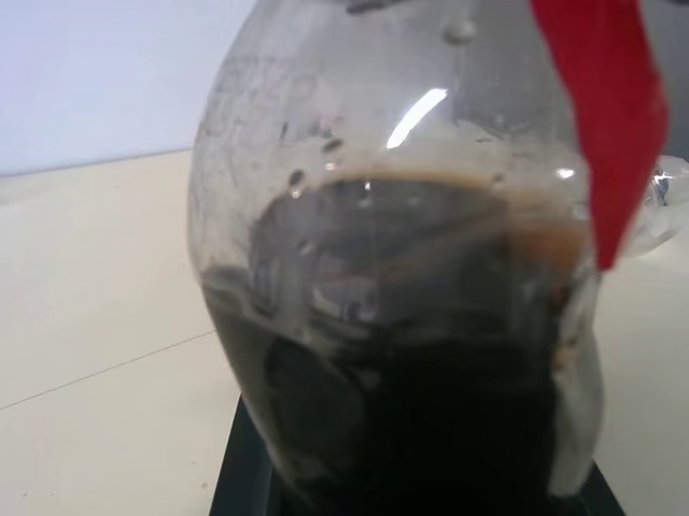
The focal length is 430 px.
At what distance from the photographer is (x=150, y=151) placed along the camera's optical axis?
1.604 feet

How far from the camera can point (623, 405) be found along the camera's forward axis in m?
0.194

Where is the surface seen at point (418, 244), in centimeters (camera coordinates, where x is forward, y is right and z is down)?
(18.7, 3.3, -0.7)

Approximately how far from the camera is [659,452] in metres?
0.174

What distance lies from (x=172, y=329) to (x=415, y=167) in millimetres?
159

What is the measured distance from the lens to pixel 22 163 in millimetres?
444

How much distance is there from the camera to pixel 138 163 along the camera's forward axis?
18.64 inches

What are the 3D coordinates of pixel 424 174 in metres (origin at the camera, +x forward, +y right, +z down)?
(0.217, 0.041, -0.044)

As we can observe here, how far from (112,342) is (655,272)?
346 millimetres

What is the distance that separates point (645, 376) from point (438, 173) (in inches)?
5.73

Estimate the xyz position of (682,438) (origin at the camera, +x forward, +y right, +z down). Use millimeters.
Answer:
(180, 145, 77)

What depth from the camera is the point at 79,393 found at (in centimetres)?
19.6

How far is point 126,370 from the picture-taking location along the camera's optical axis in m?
0.210

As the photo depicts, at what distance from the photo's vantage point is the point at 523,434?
0.090 metres

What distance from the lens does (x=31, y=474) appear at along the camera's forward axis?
162 mm
